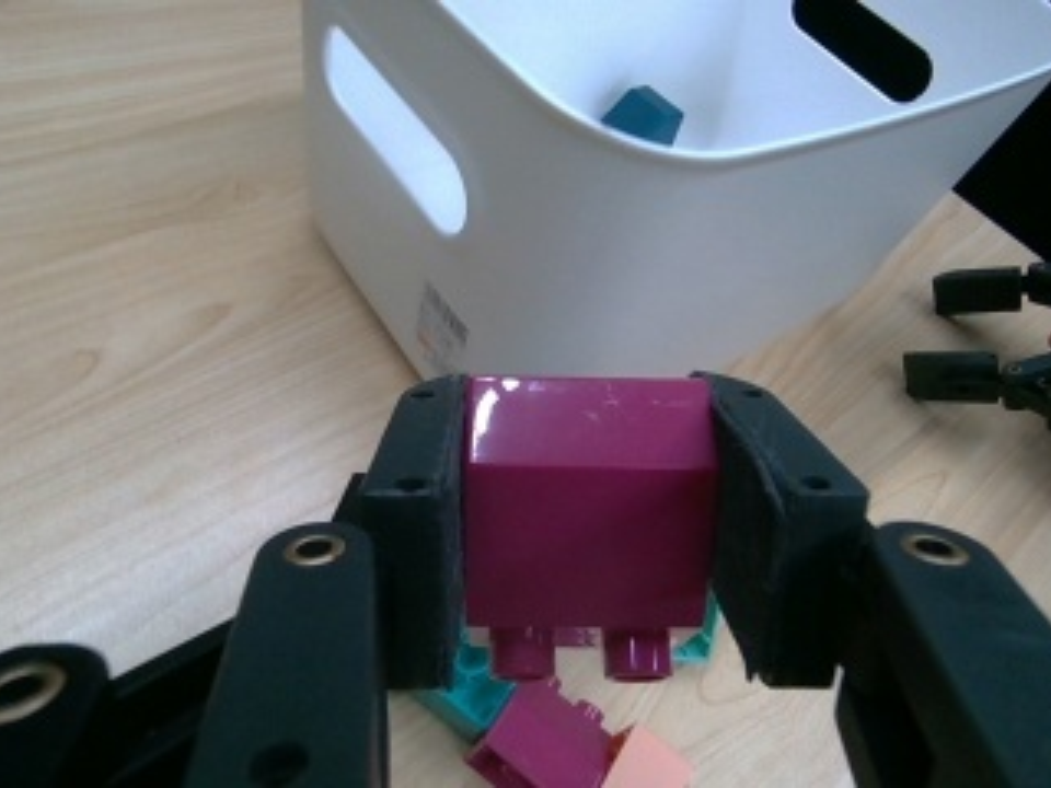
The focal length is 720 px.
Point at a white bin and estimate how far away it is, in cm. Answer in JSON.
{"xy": [553, 247], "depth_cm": 18.0}
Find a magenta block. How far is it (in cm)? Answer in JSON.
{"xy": [589, 484], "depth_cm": 9.1}
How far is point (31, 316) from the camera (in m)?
0.26
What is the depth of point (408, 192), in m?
0.22
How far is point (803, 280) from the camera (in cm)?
27.9
